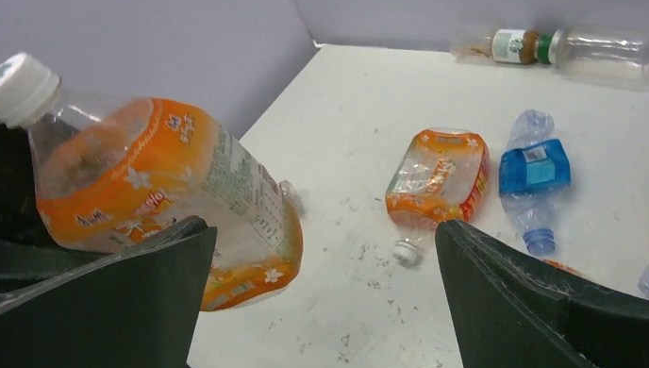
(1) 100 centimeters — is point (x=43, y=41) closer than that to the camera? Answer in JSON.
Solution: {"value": true}
